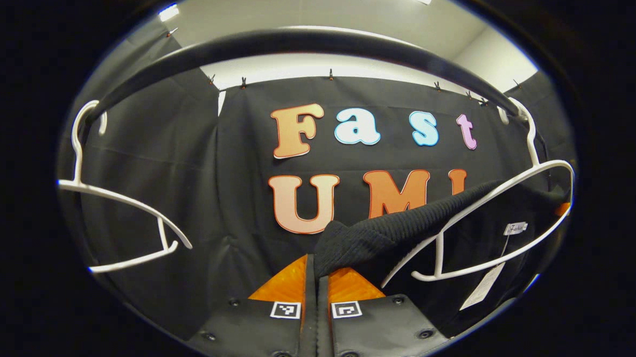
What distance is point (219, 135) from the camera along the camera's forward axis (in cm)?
79.4

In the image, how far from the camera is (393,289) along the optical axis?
0.524ft

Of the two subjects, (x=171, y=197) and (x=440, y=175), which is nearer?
(x=171, y=197)

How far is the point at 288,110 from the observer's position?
831 millimetres

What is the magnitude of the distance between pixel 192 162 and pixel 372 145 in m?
0.809

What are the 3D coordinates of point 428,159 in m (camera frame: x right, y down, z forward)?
(0.551, -0.102, 0.723)

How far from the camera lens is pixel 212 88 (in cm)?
75.9

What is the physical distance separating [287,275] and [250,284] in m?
0.870

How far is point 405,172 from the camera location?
70.6 centimetres

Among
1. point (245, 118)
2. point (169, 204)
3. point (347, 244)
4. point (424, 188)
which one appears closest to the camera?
point (347, 244)

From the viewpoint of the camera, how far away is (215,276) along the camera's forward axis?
53.5cm

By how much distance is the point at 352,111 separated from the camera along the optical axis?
812mm

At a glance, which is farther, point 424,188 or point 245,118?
point 245,118

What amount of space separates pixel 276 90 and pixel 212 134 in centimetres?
46.8

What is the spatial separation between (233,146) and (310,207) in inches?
20.66

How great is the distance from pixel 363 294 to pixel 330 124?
807 mm

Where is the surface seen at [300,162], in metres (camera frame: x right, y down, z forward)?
(-0.076, -0.082, 0.750)

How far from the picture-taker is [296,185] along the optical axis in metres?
0.729

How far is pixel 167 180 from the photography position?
0.431 metres

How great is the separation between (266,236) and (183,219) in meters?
0.394

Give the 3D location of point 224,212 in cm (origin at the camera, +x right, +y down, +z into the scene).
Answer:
(-44.4, 18.3, 71.8)

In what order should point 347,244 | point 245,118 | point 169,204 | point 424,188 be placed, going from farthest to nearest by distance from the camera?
point 245,118, point 424,188, point 169,204, point 347,244
